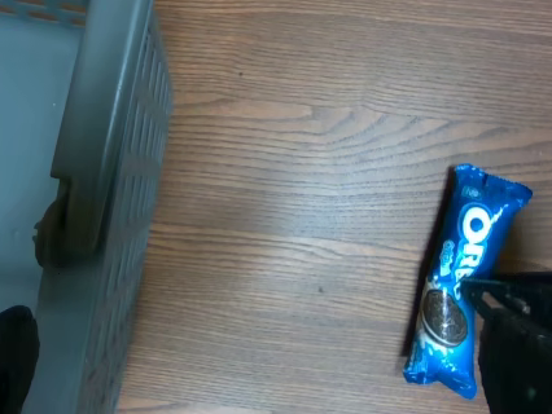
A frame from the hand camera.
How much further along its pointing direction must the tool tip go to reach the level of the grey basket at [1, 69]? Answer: ~0.323 m
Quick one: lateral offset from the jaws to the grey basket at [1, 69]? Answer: left: 0.235 m
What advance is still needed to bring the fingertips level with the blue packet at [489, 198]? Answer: ~0.249 m
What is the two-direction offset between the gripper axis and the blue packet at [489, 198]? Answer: right: 0.204 m / down: 0.100 m
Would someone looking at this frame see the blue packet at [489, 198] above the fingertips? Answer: yes
